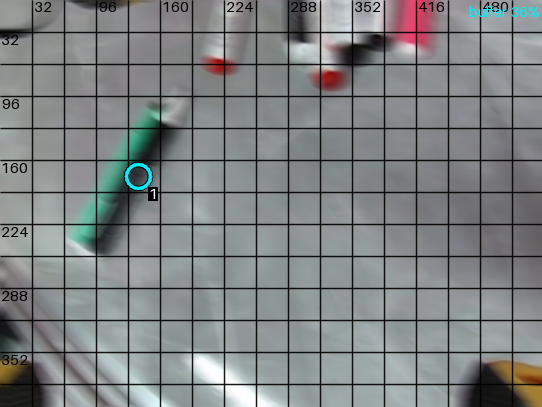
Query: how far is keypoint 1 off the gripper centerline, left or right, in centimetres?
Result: left by 8.3
